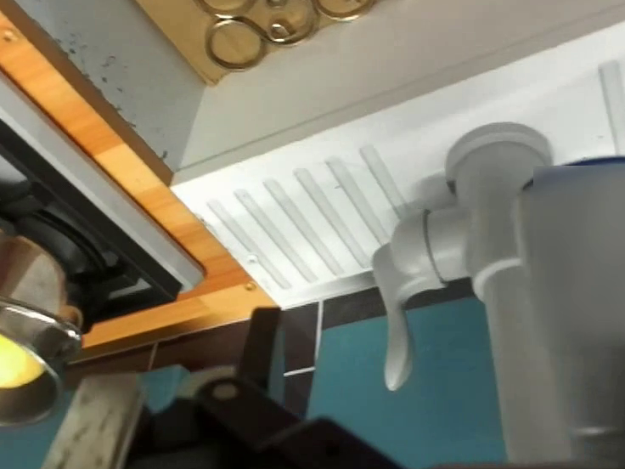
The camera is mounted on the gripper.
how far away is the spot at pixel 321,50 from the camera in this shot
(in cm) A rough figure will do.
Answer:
35 cm
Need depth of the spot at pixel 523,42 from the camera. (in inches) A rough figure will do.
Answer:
10 in
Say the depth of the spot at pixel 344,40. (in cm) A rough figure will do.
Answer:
35 cm
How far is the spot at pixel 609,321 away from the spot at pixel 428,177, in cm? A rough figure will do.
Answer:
19 cm
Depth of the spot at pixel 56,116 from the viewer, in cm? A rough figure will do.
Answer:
31 cm
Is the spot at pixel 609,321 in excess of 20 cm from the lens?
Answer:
no
